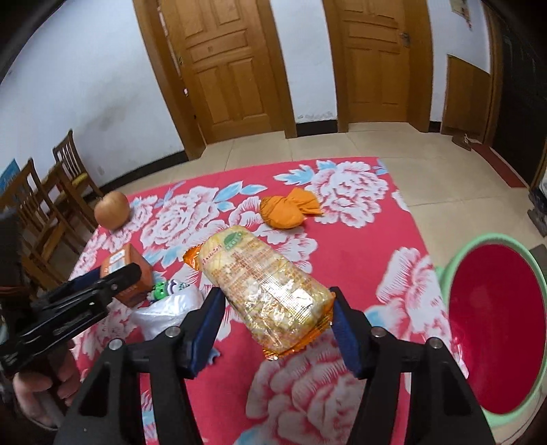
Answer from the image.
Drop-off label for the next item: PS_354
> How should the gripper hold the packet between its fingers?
Gently, without crushing it.
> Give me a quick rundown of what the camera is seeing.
A black two-fingered gripper is over a table with a red floral cloth, with a packet that has an orange-edged wrapper between its fingers. Other items sit on the table, including a round brown object, a crumpled orange item and some white crinkled material. Wooden doors, chairs and a tiled floor are in the background.
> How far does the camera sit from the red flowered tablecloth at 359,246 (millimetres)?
194
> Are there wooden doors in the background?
Yes, there are wooden doors along the back wall.
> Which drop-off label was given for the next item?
The next item goes to PS_354.
